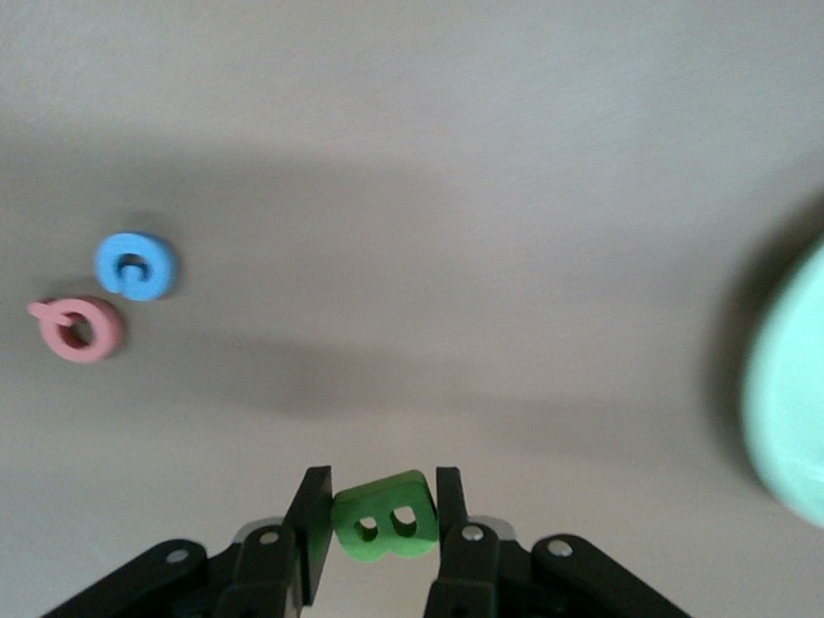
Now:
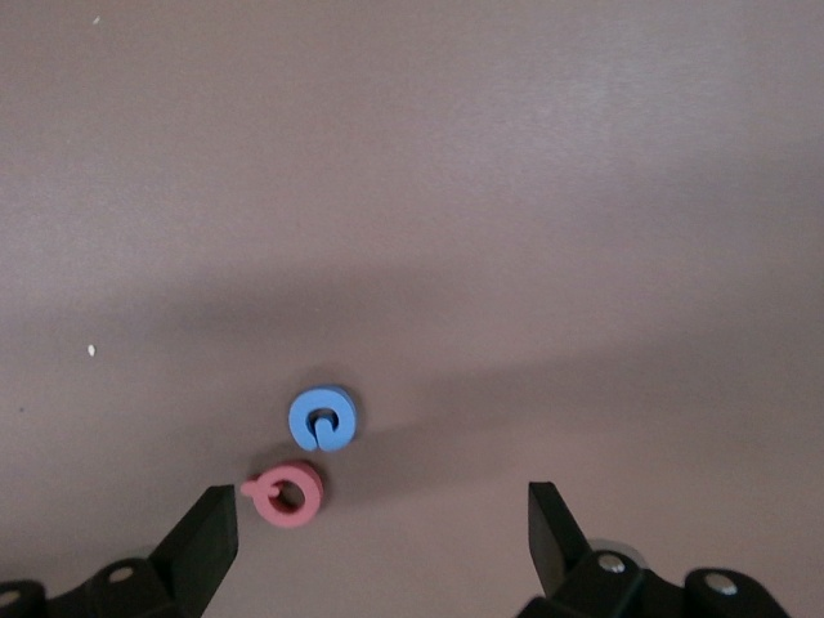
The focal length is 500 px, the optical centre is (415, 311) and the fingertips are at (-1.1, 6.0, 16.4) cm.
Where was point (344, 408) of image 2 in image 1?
[161, 264]
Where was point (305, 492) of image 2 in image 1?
[98, 332]
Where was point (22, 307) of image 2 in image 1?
out of view
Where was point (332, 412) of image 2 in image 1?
[146, 263]
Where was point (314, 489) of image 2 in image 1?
[108, 333]
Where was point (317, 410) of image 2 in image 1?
[131, 256]
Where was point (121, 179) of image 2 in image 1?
out of view
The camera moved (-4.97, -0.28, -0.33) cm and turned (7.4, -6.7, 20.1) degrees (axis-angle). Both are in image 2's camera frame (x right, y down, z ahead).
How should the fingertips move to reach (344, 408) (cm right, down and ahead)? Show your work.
In image 1: (161, 264)
Lens distortion: small
Corrected for the turn = (161, 264) rotated by (-7.4, 6.7, -20.1) degrees = (239, 405)
Parallax in x = 239 − 344 = -105 px
Pixels from centre = 239 − 415 = -176 px
Depth = (focal length × move right − pixels from centre × move ahead) / parallax = (500 × (-4.97) − (-176) × (-0.33)) / (-105) = (-2485 − 58.08) / (-105) = -2543.08 / (-105) = 24.2 cm
Right of the camera = (x − centre x) × depth / focal length = (344 − 415) × 24.2 / 500 = -3.4 cm
Down from the camera = (y − centre y) × depth / focal length = (408 − 311) × 24.2 / 500 = 4.7 cm
From the fingertips = (right, down, depth) − fingertips = (-3.4, 4.7, 24.2) − (-1.1, 6.0, 16.4) = (-2.3, -1.3, 7.8) cm
Between the fingers? no
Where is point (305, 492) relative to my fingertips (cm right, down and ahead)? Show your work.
In image 1: (98, 332)
Lens distortion: small
Corrected for the turn = (98, 332) rotated by (-7.4, 6.7, -20.1) degrees = (202, 488)
Parallax in x = 202 − 305 = -103 px
Pixels from centre = 202 − 415 = -213 px
Depth = (focal length × move right − pixels from centre × move ahead) / parallax = (500 × (-4.97) − (-213) × (-0.33)) / (-103) = (-2485 − 70.29) / (-103) = -2555.29 / (-103) = 24.8 cm
Right of the camera = (x − centre x) × depth / focal length = (305 − 415) × 24.8 / 500 = -5.5 cm
Down from the camera = (y − centre y) × depth / focal length = (492 − 311) × 24.8 / 500 = 9.0 cm
From the fingertips = (right, down, depth) − fingertips = (-5.5, 9.0, 24.8) − (-1.1, 6.0, 16.4) = (-4.4, 3.0, 8.4) cm
Between the fingers? no
